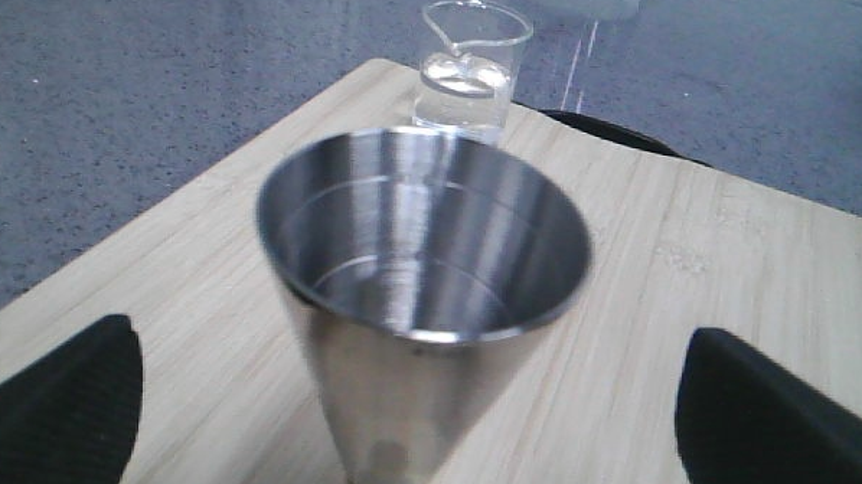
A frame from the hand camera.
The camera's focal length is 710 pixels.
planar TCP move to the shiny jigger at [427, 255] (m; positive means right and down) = [0.002, -0.011]
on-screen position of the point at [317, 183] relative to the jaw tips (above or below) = above
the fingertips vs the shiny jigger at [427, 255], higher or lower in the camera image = lower
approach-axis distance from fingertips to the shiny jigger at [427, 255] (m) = 0.019
